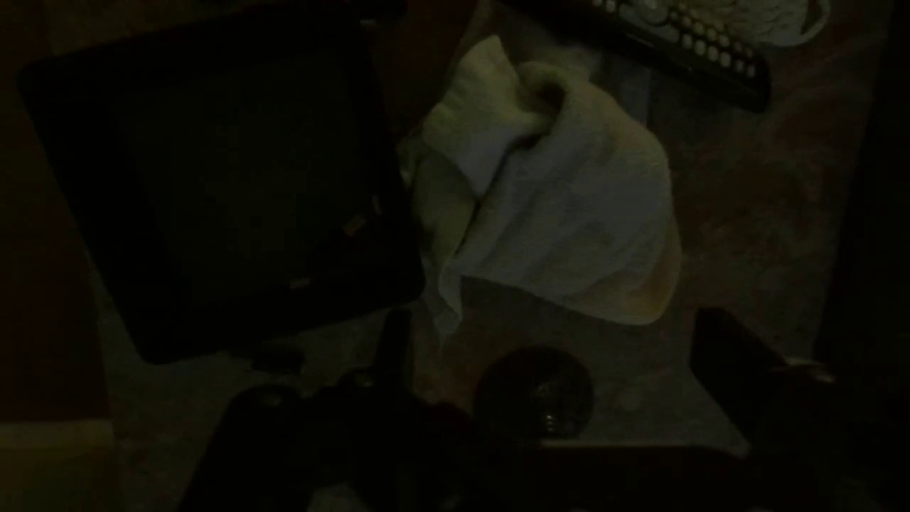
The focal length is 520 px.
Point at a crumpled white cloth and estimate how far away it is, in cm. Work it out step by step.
Pixel: (561, 199)
Edges: (412, 201), (668, 166)
Apparent size = √((668 − 412)² + (201 − 166)²) = 258 px
True size ≈ 15.0 cm
Depth = focal length × true size / apparent size = 520 × 15.0 / 258 = 30.2 cm
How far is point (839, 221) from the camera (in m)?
0.390
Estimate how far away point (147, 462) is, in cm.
37.8
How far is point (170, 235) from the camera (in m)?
0.332
